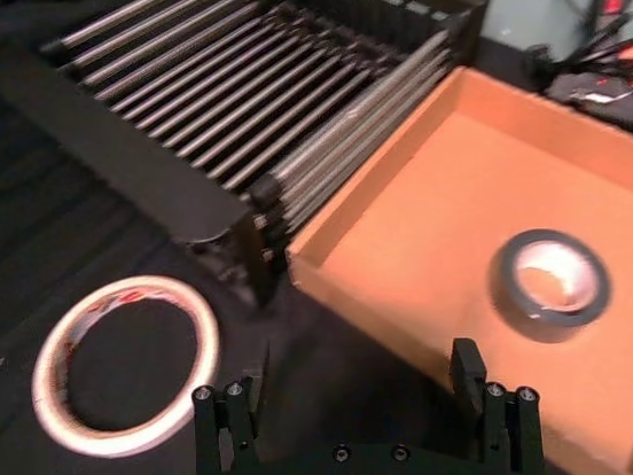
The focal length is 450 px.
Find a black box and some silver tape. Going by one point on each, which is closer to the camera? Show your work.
Black box: at (149, 164), depth ≈ 21.3 cm
Silver tape: at (506, 280), depth ≈ 24.4 cm
Compare the depths: 21.3 < 24.4
Closer: black box
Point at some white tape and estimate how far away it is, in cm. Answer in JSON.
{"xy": [203, 349], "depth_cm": 23.8}
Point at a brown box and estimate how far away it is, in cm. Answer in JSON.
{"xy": [435, 223], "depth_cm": 29.9}
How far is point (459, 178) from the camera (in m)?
0.322
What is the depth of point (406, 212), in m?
0.303
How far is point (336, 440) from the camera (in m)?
0.221
